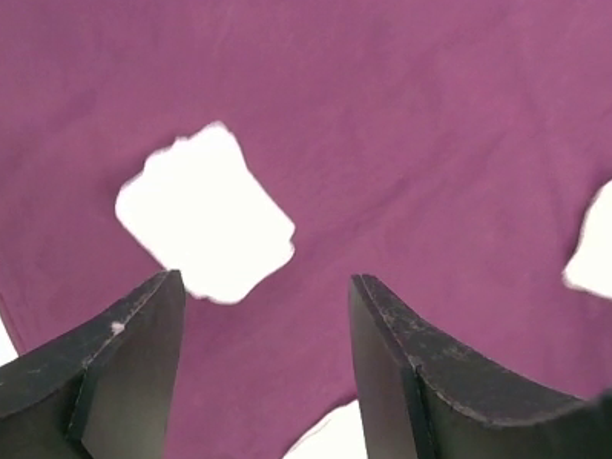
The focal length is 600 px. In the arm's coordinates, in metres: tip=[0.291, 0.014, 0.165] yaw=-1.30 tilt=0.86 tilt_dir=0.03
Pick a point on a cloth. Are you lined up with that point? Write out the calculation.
Cloth: pixel (442, 37)
Where the gripper would land if it went straight down: (195, 236)
Offset right in the image ≈ 0.132 m
Offset up in the image ≈ 0.101 m
Image right, in the arm's axes = (cos(yaw), sin(yaw)) = (cos(-1.30), sin(-1.30)) = (0.267, -0.964)
Image up, in the arm's axes = (-sin(yaw), cos(yaw)) = (0.964, 0.267)
Move = offset right × image right + offset up × image up = 0.132 × (0.267, -0.964) + 0.101 × (0.964, 0.267) = (0.133, -0.100) m
Target = tip + move = (0.291, 0.014) + (0.133, -0.100) = (0.424, -0.086) m
Distance to move = √(0.133² + (-0.100)²) = 0.166 m
Lined up (within 0.02 m)? 0.166 ≥ 0.02, so no
